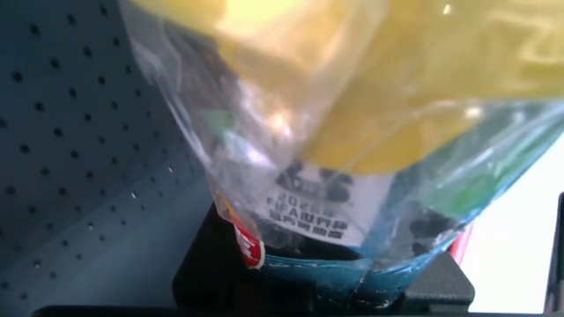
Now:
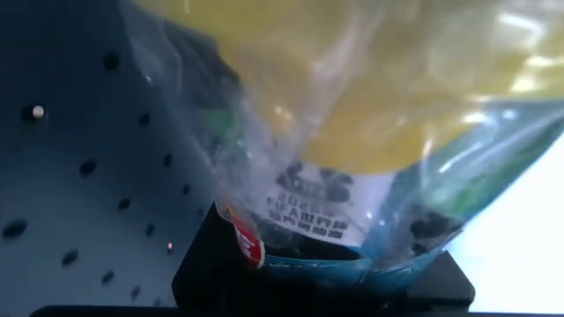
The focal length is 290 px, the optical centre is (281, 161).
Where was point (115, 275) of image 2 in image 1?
[150, 115]
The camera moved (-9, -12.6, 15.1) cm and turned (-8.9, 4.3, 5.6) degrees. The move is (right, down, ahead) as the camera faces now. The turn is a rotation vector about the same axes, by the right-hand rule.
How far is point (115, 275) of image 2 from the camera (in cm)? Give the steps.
Match in image 1: (150, 115)
Lens distortion: small
Corrected for the turn = (150, 115) rotated by (8.9, -4.3, -5.6) degrees = (111, 80)
Disparity in y = 80 − 275 = -195 px
Pixels from centre = 80 − 161 = -81 px
Depth = (focal length × move down − pixels from centre × move ahead) / disparity = (290 × (-12.6) − (-81) × 15.1) / (-195) = (-3654 − (-1223.1)) / (-195) = -2430.9 / (-195) = 12.5 cm
